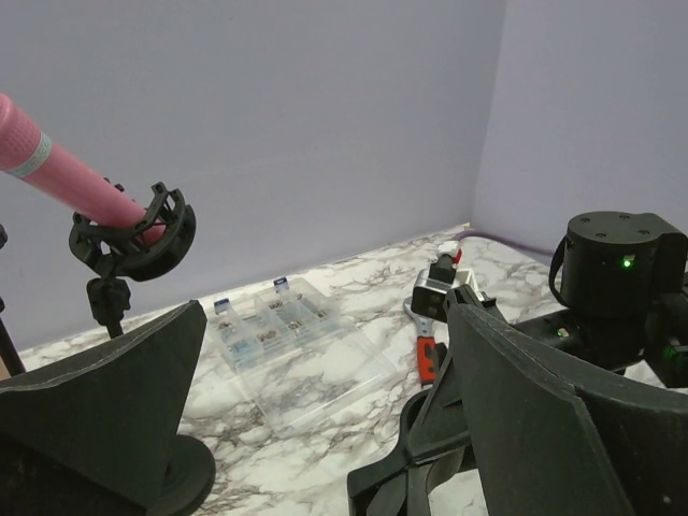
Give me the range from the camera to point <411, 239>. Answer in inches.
The camera is 41.2 inches from point <411, 239>.

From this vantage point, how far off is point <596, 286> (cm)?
28.9 centimeters or so.

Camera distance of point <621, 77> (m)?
Depth: 0.756 meters.

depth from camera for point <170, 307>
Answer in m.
Looks like 0.777 meters.

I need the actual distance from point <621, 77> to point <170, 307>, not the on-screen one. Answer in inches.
Estimated: 36.5 inches.

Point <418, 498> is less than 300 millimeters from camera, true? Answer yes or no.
yes

